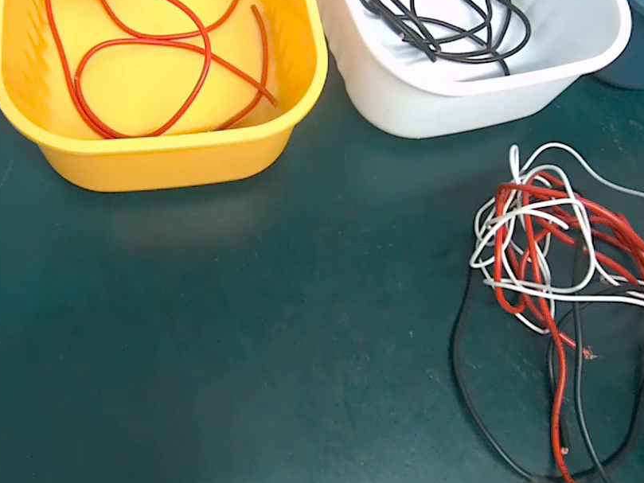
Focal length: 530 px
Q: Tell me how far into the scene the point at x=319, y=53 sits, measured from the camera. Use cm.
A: 26.8 cm.
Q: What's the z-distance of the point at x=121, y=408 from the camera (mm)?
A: 249 mm.
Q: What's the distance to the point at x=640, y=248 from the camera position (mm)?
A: 339 mm.
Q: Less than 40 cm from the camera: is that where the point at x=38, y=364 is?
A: Yes.
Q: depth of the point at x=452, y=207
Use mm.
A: 331 mm.
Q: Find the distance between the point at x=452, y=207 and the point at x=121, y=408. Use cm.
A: 21.3 cm.
